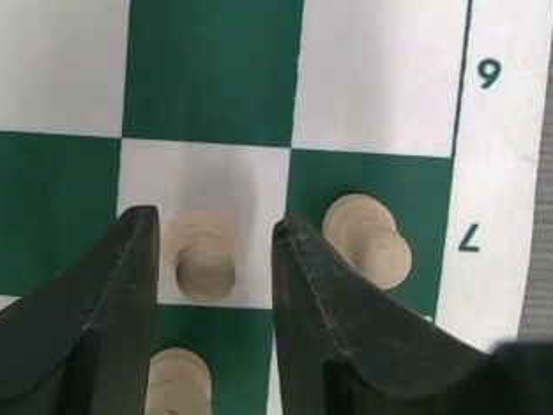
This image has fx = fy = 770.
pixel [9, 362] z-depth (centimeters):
7.5
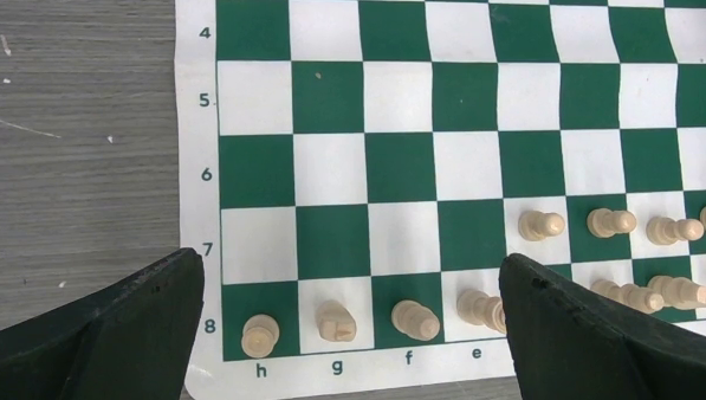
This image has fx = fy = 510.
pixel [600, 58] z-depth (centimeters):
28.7
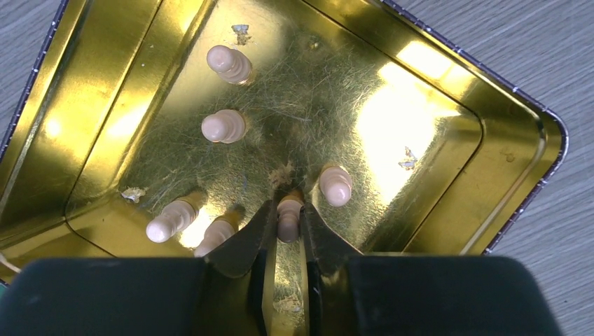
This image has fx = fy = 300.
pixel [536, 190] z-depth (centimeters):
9.8
